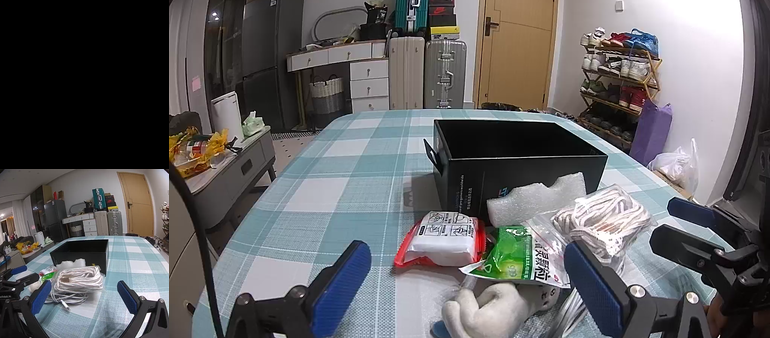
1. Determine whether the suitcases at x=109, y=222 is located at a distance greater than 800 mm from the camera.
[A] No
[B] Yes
[B] Yes
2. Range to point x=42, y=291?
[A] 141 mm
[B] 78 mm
[B] 78 mm
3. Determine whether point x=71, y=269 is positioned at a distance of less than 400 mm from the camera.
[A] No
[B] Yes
[B] Yes
